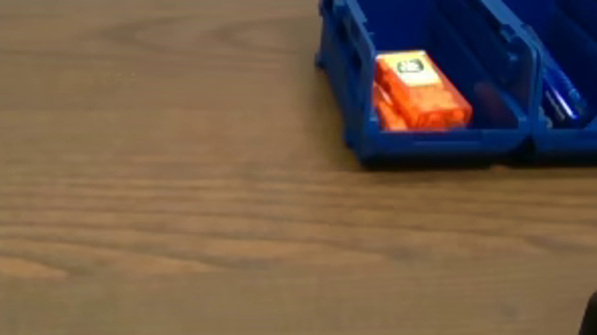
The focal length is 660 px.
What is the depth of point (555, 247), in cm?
35.1
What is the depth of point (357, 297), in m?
0.32
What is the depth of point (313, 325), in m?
0.30
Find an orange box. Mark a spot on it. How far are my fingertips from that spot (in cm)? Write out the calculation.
Where the fingertips would meet: pixel (252, 326), depth ~ 9.6 cm
Orange box: pixel (432, 105), depth ~ 38.4 cm
Ahead = object depth - fingertip depth = 38.4 - 9.6 = 28.8 cm
Right of the fingertips ~ 10.7 cm
Down from the fingertips ~ -2.3 cm
Total distance = sqrt(ahead**2 + right**2 + down**2) = sqrt(28.8**2 + 10.7**2 + (-2.3)**2) = 30.8 cm
